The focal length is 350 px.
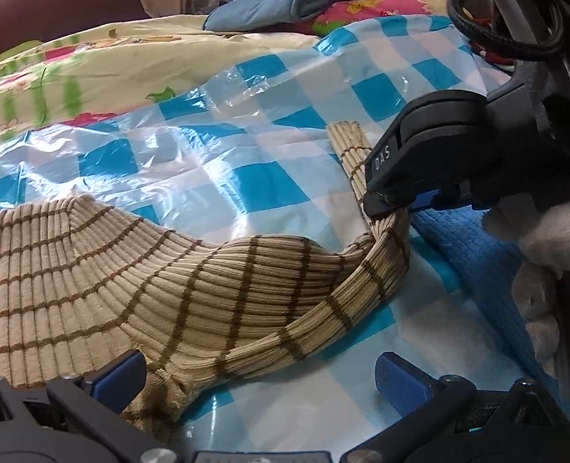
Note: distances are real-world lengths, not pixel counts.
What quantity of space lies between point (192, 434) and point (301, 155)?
248 mm

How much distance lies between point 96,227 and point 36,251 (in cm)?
4.9

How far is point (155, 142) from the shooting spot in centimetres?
33.1

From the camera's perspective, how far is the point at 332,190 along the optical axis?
28.2 centimetres

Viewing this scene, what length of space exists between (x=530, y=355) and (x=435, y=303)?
0.256 ft

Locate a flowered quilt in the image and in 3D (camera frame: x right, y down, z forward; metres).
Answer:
[23,87], at (-0.380, -0.231, 0.383)

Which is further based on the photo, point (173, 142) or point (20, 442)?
point (173, 142)

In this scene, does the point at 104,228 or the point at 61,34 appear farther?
the point at 61,34

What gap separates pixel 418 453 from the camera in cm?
5.5

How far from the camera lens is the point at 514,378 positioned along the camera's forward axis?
0.569 ft

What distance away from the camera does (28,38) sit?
1269 mm

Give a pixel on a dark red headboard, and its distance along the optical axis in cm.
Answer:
(23,16), 119.5 cm

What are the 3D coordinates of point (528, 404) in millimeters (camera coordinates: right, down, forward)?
(70, 46, 72)

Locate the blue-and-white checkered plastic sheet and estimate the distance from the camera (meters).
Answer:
(211, 143), 0.328 meters

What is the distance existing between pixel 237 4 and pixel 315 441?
0.923 m

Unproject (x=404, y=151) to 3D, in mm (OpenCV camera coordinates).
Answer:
(51, -35, 141)

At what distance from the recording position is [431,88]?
0.419 meters

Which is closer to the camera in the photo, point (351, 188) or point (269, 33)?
point (351, 188)

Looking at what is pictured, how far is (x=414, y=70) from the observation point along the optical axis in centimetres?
42.7

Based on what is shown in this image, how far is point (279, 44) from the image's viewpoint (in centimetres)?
51.0
